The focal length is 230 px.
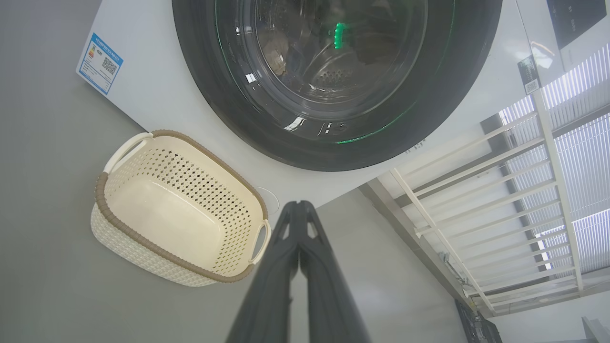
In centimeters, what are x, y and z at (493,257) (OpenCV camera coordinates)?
(138.9, 67.3, 167.8)

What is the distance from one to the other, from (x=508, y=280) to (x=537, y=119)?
1401 millimetres

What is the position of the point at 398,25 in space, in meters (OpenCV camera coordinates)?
(0.144, -0.217, 0.352)

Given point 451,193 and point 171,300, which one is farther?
point 451,193

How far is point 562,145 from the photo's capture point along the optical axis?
115.1 centimetres

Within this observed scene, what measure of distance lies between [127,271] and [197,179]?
8.12 inches

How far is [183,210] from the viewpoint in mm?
522

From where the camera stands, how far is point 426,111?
0.37m

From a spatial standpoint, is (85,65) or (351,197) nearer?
(85,65)

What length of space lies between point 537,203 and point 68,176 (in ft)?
6.84

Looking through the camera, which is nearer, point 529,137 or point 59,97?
point 59,97

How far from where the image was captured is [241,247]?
0.48 metres

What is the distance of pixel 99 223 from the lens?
13.22 inches

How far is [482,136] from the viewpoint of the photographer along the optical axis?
125.5 centimetres

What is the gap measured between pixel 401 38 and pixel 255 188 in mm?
435

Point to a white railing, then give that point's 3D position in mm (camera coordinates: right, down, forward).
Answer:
(476, 200), at (1097, 219, 1467)

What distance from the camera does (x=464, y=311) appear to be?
1.65 meters

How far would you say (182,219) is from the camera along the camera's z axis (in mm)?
508
